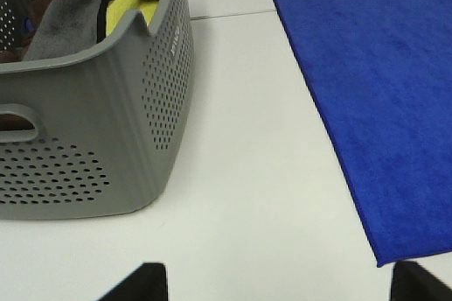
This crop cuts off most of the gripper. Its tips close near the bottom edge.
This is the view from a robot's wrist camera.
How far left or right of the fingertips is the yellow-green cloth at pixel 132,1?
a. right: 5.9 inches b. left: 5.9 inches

b

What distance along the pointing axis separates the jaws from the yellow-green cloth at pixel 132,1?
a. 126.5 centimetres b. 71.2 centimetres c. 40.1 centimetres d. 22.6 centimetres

c

